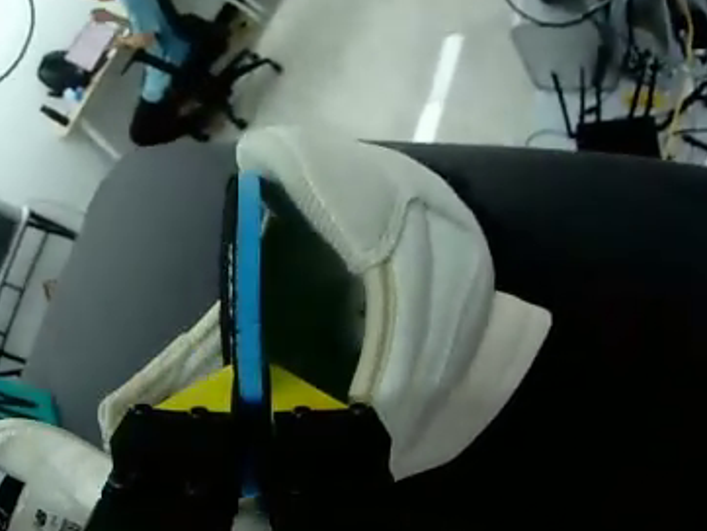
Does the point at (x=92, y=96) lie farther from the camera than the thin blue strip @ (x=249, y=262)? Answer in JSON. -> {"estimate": true}
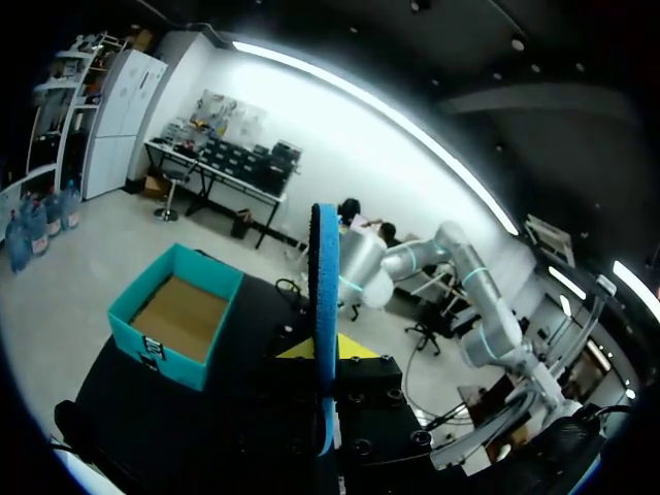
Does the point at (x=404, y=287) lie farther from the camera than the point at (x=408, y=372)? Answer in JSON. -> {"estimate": true}
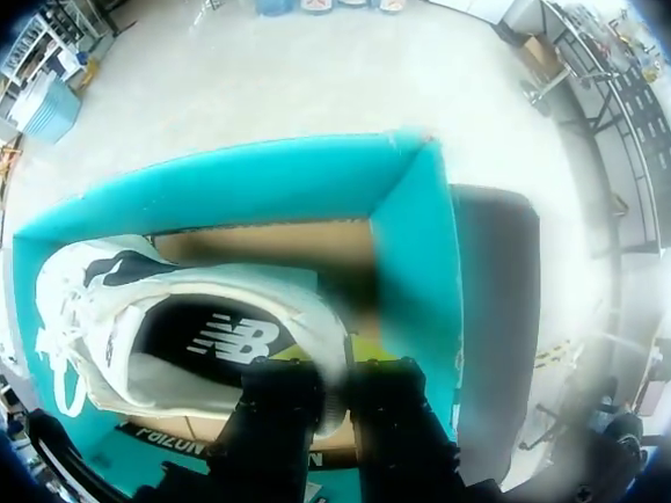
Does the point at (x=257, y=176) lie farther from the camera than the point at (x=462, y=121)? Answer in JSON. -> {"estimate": false}
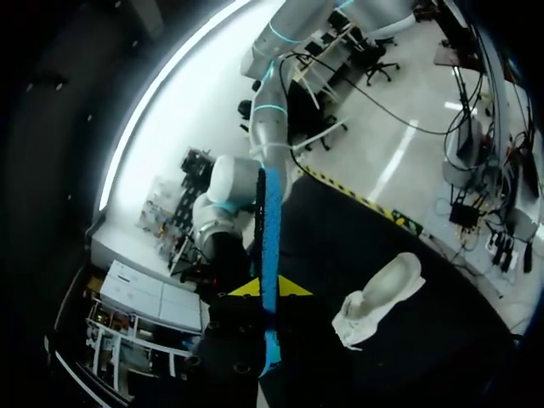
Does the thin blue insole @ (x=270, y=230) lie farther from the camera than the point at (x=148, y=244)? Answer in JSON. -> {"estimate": false}
